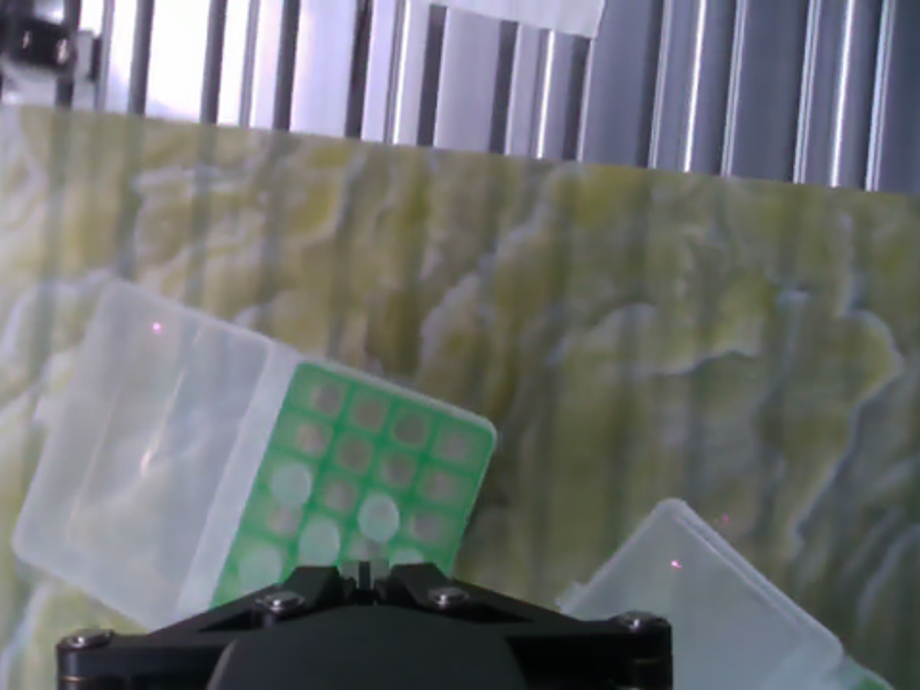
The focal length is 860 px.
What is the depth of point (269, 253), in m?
0.471
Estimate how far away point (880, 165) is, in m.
0.471
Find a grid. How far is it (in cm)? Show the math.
Pixel: (372, 462)
Edges: (257, 478), (456, 548)
Span in the image = sqrt((456 - 257)^2 + (548 - 478)^2) = 211 px
True span ≈ 8.1 cm
Depth = focal length * true span / span in the image = 860 * 8.1 / 211 = 33.0 cm
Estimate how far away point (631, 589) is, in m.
0.461
